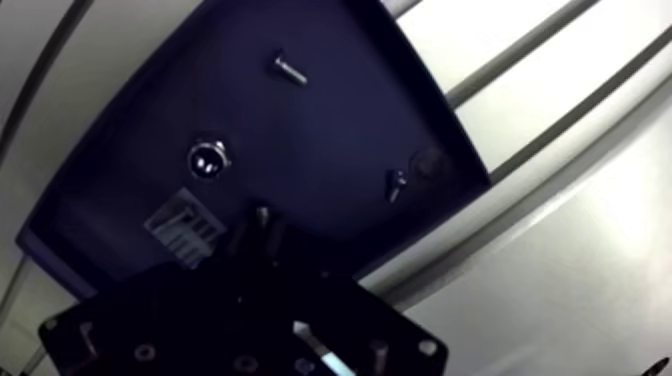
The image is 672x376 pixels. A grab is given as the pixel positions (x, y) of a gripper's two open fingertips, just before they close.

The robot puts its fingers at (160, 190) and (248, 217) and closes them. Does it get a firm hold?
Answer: No

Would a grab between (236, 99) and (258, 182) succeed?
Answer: No

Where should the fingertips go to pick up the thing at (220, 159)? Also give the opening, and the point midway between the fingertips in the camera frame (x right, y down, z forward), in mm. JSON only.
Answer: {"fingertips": [[173, 129], [249, 176]], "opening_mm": 40, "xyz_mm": [-53, -20, 162]}

